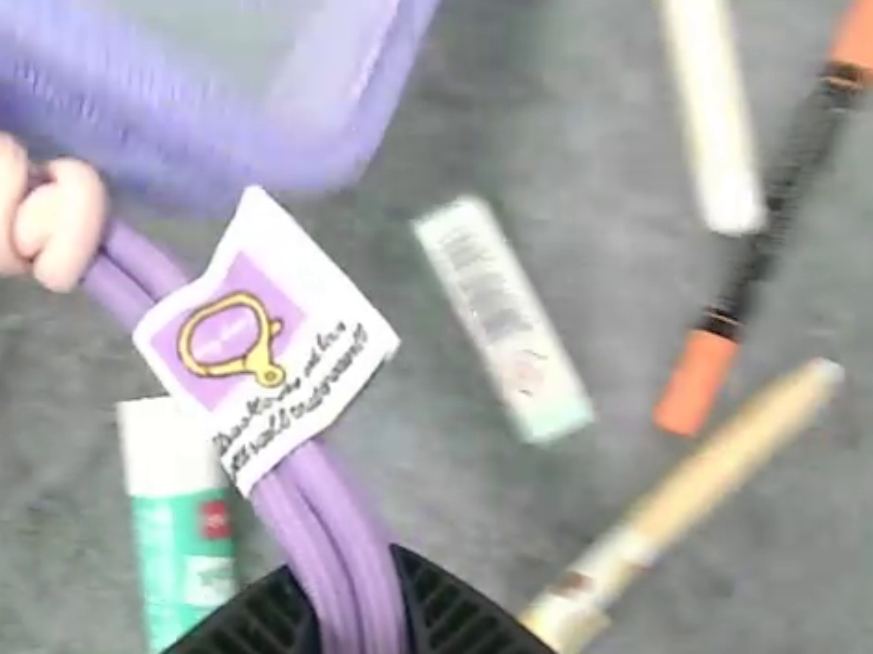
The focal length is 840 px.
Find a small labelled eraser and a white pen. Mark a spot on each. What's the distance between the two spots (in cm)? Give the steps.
Small labelled eraser: at (498, 316), depth ≈ 19.1 cm
White pen: at (710, 93), depth ≈ 20.5 cm
Offset in the image plane ≈ 7.7 cm
Depth offset = 20.5 − 19.1 = 1.4 cm
Total distance = √(offset in the image plane² + depth offset²) = √(7.7² + 1.4²) = 7.8 cm
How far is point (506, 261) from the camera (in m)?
0.191
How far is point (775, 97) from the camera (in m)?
0.216
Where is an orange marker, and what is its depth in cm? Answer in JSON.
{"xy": [786, 188], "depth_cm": 21.7}
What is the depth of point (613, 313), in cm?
21.2
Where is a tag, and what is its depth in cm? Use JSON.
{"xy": [262, 344], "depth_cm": 11.1}
